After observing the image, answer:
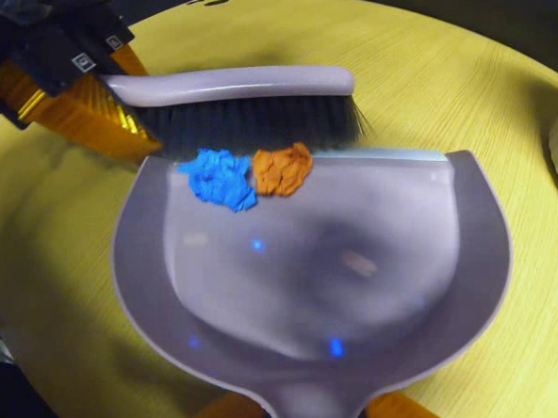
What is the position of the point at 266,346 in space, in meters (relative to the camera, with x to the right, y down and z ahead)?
(-0.008, 0.080, 0.140)

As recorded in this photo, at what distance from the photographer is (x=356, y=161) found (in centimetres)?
18.3

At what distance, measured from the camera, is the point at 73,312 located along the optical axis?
16.8cm

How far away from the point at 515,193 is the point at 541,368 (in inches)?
5.22

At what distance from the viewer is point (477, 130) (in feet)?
0.65

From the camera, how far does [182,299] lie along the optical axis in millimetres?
161

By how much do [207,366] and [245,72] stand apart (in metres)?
0.17

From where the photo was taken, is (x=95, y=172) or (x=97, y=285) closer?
(x=97, y=285)

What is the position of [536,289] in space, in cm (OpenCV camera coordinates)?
(15.1, 4.8, 12.3)

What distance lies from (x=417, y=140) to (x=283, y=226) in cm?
11.9

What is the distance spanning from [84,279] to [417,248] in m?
0.22

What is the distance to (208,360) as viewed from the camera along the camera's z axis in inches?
4.92

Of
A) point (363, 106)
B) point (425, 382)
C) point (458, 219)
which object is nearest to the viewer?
point (425, 382)

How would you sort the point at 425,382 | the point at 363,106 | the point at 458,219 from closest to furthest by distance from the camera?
the point at 425,382, the point at 458,219, the point at 363,106

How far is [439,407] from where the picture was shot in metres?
0.10

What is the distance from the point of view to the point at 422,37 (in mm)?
298

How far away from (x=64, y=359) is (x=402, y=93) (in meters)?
0.36

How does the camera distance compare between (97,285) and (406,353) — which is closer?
(406,353)

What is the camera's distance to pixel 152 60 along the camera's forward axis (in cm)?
33.9

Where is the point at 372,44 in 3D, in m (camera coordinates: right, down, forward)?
(0.098, -0.217, 0.286)

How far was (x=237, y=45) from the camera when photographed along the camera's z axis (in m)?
0.32

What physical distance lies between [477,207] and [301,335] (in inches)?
4.95
